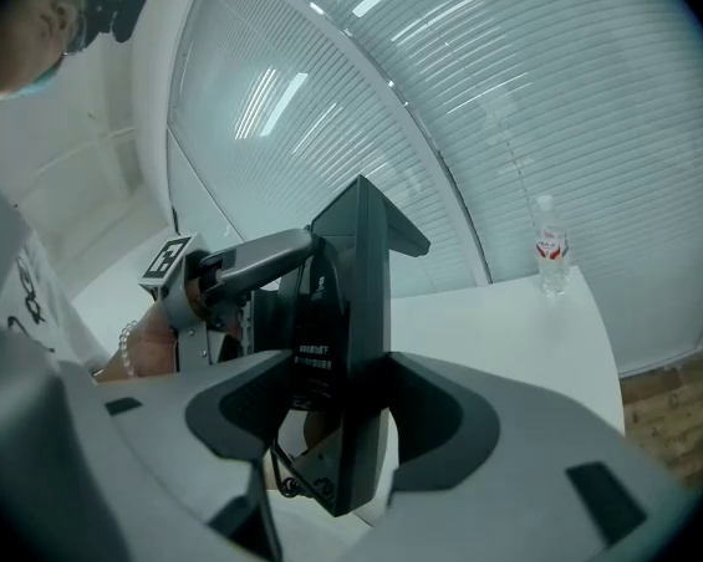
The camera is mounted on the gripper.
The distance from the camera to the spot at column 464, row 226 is 16.2 inches.
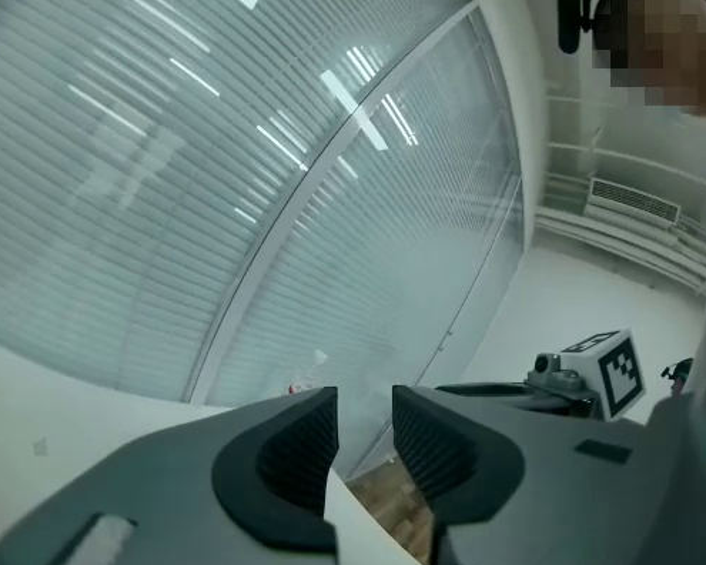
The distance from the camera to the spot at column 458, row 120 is 24.5 inches.
